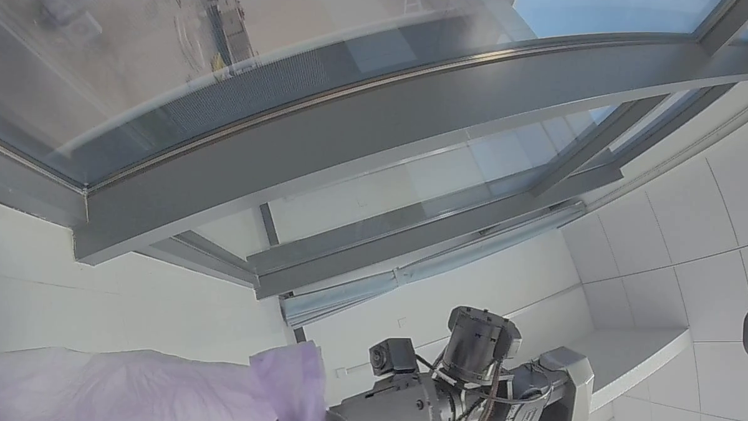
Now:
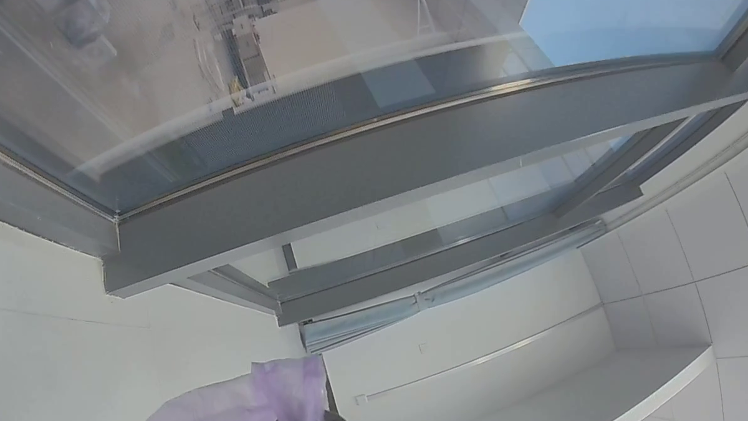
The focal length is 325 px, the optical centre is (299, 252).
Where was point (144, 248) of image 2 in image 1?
[110, 218]
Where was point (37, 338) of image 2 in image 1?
[10, 301]
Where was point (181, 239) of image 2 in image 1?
[142, 208]
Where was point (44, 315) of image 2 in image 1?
[18, 280]
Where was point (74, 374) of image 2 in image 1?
[45, 334]
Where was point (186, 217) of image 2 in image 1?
[147, 188]
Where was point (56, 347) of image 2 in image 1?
[28, 309]
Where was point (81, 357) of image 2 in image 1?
[52, 319]
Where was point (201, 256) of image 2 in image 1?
[159, 223]
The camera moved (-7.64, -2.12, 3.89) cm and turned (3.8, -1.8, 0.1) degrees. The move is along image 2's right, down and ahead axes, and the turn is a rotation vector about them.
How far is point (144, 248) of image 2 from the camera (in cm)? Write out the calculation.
Same point in image 1: (110, 218)
Lens distortion: too large to triangulate
Depth ≈ 60.7 cm
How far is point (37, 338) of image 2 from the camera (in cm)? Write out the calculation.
Same point in image 1: (10, 301)
Lens distortion: too large to triangulate
Depth ≈ 43.8 cm
